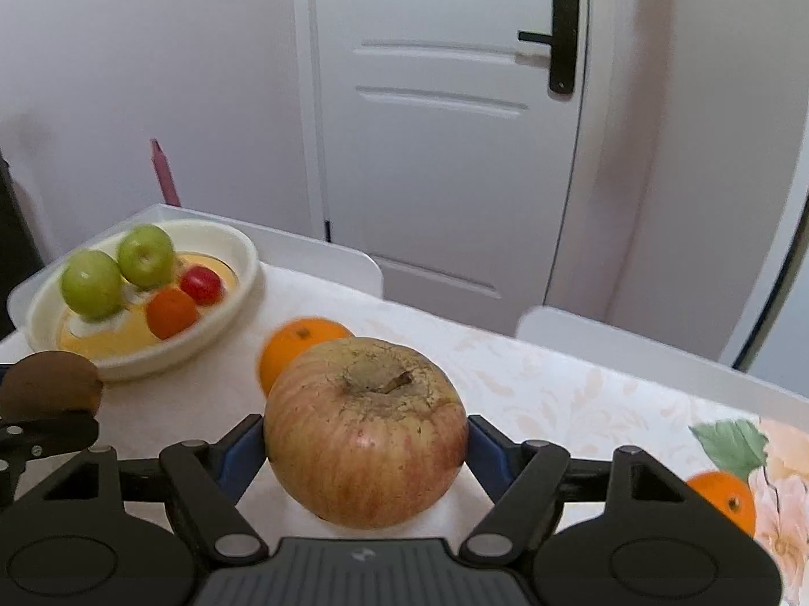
In this photo, the way the small orange at pixel (303, 333) must go, left or right, to reach the pale patterned cloth at pixel (533, 393) is right.
from the camera's view, the large red-yellow apple is, relative to the bowl at pixel (191, 235), on the right.
The large red-yellow apple is the target; the vertical direction the bowl at pixel (191, 235) needs to travel in the image is down.
